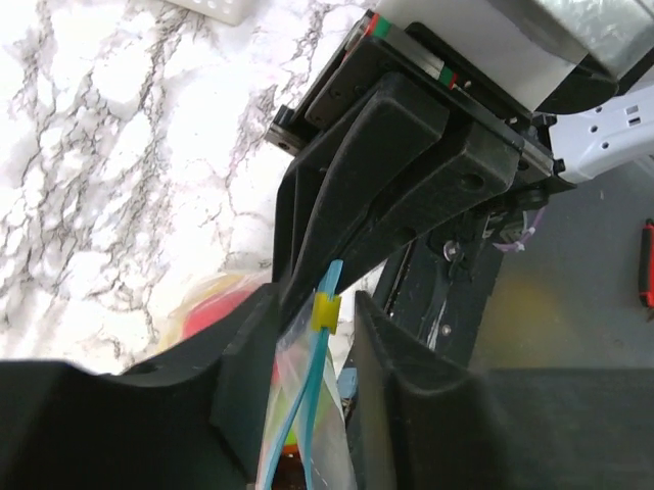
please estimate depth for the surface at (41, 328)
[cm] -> 32.3 cm
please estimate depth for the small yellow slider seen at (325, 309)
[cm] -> 14.6 cm
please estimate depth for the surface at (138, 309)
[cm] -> 35.4 cm
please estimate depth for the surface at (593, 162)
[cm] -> 35.7 cm
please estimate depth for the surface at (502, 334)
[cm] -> 51.3 cm
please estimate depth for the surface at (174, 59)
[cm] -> 40.6 cm
